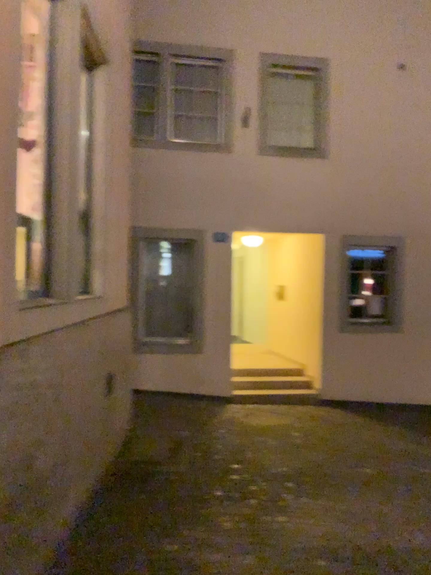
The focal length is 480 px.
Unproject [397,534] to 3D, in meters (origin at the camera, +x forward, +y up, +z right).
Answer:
(3.25, -1.71, 1.24)

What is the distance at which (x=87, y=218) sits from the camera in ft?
12.9

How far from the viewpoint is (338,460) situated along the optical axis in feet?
15.4

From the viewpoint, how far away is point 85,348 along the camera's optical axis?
3.50m

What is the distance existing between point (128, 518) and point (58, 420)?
1.03m

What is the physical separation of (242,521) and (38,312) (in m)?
2.01

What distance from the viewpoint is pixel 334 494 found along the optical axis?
3850mm

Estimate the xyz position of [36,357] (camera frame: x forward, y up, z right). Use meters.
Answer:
(2.37, -0.37, -0.88)

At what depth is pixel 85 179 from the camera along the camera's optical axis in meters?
3.95

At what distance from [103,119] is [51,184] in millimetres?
1629

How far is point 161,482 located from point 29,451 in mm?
1927

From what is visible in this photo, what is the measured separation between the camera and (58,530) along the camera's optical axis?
262 centimetres

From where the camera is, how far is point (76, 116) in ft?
11.3

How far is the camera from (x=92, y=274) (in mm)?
3967

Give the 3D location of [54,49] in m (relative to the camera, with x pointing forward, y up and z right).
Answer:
(3.14, 1.52, -1.05)

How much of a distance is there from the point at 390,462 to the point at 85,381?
10.5 ft

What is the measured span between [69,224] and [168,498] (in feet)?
7.03

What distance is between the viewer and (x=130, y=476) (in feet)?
13.1
